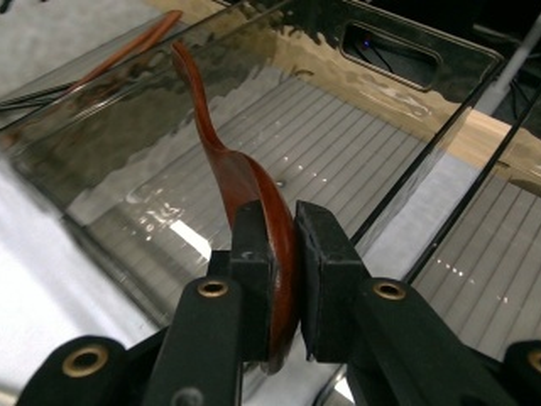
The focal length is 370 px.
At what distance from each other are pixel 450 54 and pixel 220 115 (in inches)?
6.79

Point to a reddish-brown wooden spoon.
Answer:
(224, 164)

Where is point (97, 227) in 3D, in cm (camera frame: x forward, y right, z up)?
(23.7, -11.6, -1.6)

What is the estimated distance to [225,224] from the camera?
243 millimetres

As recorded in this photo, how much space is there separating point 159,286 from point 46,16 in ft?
0.880

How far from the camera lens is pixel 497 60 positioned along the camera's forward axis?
0.828 ft

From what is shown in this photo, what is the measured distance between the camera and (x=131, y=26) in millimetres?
380

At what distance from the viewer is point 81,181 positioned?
8.93 inches

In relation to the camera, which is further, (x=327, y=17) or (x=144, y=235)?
(x=327, y=17)

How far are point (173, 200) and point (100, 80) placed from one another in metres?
0.089

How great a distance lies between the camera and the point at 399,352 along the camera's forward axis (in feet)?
0.182

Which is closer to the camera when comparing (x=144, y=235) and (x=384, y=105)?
(x=144, y=235)

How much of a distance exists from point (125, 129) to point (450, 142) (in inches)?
9.26

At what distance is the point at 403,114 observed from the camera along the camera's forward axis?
0.307 m

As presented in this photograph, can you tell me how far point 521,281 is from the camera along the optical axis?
0.763 feet

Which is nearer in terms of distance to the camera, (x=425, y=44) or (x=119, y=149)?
(x=119, y=149)

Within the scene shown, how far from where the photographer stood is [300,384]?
0.620 feet

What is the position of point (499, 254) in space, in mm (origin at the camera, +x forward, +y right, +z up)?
(243, 144, -33)
